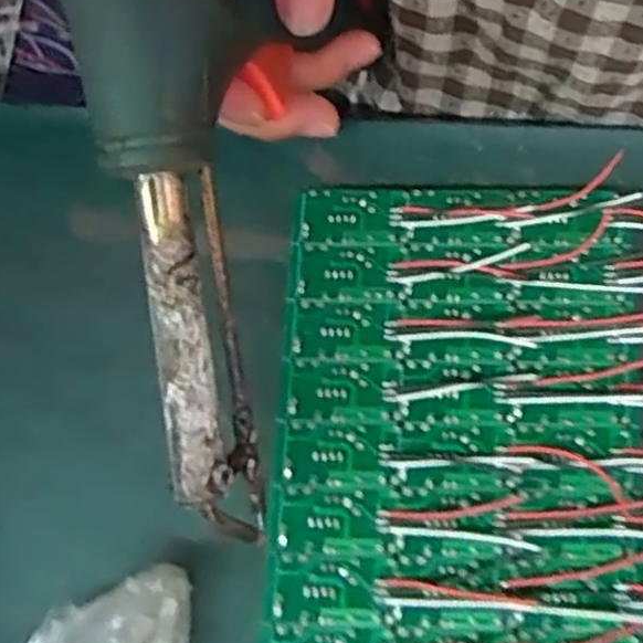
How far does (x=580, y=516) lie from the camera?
0.227 meters

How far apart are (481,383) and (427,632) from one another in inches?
2.84

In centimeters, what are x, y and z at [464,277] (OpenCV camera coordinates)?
(4.7, -1.4, 24.4)

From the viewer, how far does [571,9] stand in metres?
0.203

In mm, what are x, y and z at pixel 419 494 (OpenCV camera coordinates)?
(31, 52, 238)

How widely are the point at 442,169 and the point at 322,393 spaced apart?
8.9 centimetres

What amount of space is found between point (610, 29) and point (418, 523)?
15.9 centimetres

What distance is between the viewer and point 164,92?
0.180 metres

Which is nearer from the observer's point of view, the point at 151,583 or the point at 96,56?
the point at 96,56

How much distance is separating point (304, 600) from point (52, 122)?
0.190 m

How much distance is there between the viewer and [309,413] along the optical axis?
249 millimetres

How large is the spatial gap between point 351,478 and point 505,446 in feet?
0.158

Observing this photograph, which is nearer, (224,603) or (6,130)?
(224,603)

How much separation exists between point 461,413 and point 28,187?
0.182 metres

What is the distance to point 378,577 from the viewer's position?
238mm

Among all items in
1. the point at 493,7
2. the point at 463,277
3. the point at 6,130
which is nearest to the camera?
the point at 493,7

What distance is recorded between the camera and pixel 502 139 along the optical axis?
0.260 metres

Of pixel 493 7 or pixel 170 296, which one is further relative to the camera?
pixel 493 7

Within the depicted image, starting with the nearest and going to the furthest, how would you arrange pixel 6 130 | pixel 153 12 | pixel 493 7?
pixel 153 12 < pixel 493 7 < pixel 6 130

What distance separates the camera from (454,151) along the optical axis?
26.4cm

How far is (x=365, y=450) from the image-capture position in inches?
9.59

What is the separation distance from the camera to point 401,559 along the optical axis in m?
0.237

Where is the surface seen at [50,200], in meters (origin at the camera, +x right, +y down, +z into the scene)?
(-0.098, -0.047, 0.300)
